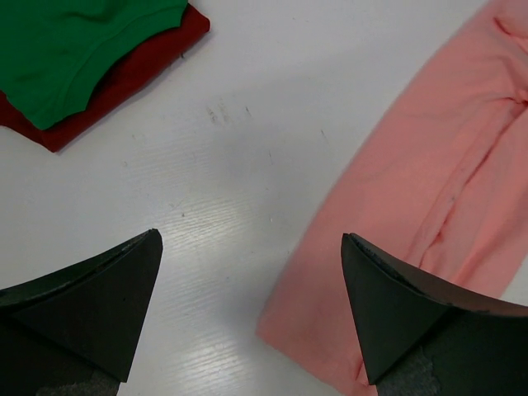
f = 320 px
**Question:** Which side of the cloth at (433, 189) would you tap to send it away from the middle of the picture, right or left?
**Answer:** left

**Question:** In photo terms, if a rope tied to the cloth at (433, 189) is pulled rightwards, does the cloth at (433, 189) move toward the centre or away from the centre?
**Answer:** away from the centre

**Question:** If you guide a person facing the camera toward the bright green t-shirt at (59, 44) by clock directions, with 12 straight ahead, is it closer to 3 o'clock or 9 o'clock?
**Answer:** 3 o'clock

